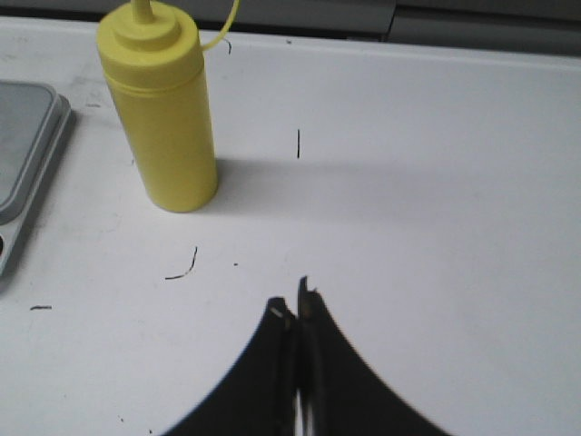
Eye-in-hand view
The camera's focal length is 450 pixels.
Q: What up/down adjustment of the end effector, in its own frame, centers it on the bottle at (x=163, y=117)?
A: Up 2.3 cm
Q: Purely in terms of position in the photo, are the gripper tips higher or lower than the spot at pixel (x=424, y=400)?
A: Higher
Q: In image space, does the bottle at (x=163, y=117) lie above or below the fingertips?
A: Above
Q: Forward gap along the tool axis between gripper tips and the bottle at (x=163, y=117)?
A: 19.7 cm
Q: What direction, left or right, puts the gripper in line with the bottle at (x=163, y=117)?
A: Left
